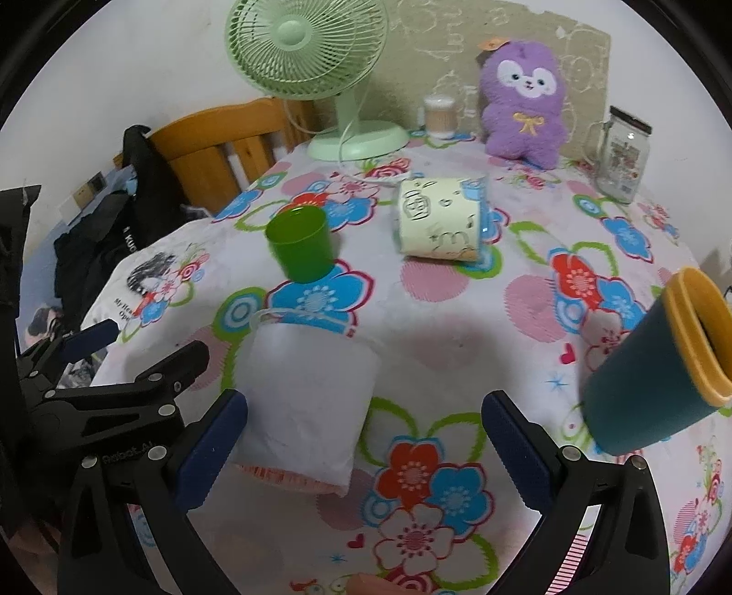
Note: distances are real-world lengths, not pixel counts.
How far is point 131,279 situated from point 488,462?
588 millimetres

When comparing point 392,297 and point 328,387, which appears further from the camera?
point 392,297

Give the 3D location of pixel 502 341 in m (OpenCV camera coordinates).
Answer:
(0.094, 0.020, 0.175)

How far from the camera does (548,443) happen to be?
6.7cm

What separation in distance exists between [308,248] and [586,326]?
226 mm

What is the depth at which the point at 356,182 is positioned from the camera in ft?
1.08

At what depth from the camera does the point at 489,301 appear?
19.6 centimetres

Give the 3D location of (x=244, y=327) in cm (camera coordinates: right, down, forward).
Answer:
(-9.7, 1.2, 21.2)

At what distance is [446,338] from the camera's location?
183 mm

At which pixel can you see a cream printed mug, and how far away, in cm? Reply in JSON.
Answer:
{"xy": [441, 219], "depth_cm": 18.0}

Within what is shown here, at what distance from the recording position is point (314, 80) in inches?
10.39

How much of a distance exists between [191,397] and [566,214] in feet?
1.36

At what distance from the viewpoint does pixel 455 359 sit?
173 millimetres

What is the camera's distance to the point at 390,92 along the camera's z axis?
0.40 m

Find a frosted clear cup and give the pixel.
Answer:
(306, 403)

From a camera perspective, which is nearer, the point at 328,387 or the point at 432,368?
the point at 328,387

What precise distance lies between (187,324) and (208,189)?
0.71m

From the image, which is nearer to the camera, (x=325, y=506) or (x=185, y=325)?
(x=325, y=506)

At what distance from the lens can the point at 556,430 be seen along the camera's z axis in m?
0.13
